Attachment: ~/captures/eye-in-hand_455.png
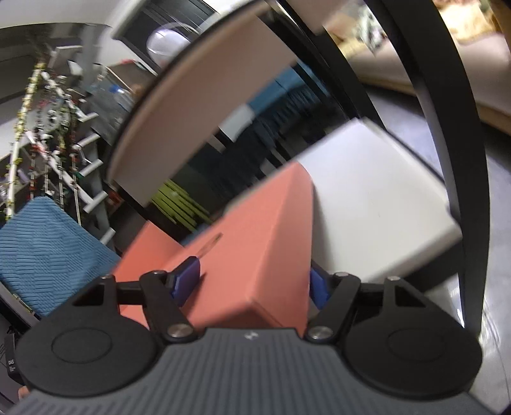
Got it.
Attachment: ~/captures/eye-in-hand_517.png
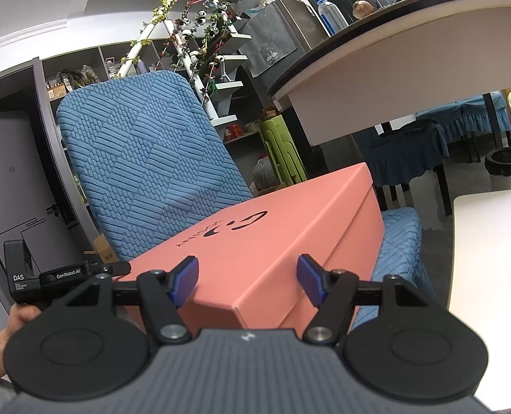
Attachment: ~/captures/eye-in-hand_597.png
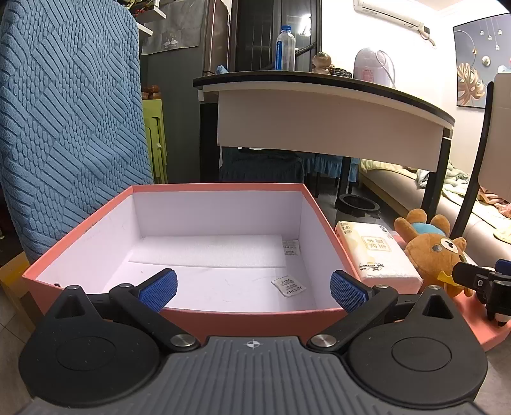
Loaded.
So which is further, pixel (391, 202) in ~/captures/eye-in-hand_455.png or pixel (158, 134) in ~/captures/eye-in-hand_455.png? Pixel (158, 134) in ~/captures/eye-in-hand_455.png.
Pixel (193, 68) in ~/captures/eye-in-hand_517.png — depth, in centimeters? 122.5 cm.
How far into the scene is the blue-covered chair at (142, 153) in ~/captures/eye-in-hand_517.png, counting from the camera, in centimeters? 46.3 cm.
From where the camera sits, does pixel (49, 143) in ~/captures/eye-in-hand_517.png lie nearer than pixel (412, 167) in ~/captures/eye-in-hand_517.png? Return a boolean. False
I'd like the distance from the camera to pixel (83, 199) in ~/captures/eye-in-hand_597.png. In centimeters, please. 29.1 cm.
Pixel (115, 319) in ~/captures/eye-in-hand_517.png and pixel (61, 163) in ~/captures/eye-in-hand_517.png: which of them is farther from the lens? Pixel (61, 163) in ~/captures/eye-in-hand_517.png.
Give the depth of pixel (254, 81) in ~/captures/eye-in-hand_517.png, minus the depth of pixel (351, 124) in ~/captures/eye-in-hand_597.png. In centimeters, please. 142.7 cm.
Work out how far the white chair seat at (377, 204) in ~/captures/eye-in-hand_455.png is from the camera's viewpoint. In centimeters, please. 22.6 cm.
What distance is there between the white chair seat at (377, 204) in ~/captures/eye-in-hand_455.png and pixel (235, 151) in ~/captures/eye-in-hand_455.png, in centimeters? 106.4 cm.
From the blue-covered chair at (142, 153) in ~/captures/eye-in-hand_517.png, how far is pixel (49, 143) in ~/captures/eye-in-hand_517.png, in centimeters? 140.0 cm.
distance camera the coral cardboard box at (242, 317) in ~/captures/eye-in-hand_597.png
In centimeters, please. 14.8 cm.
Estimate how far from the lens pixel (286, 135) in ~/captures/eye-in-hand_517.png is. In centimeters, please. 172.1 cm.
